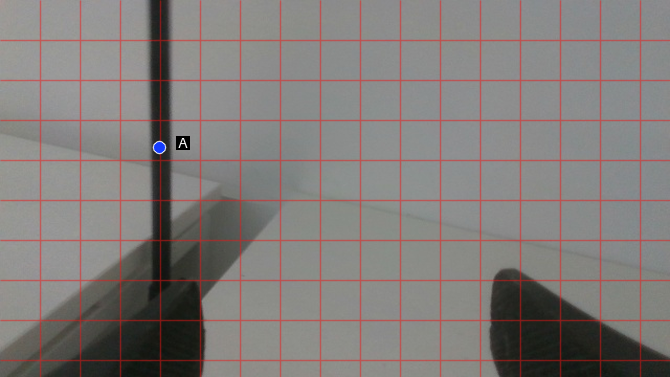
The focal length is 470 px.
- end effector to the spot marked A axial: 0.345 metres
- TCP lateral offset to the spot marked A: left: 0.173 metres
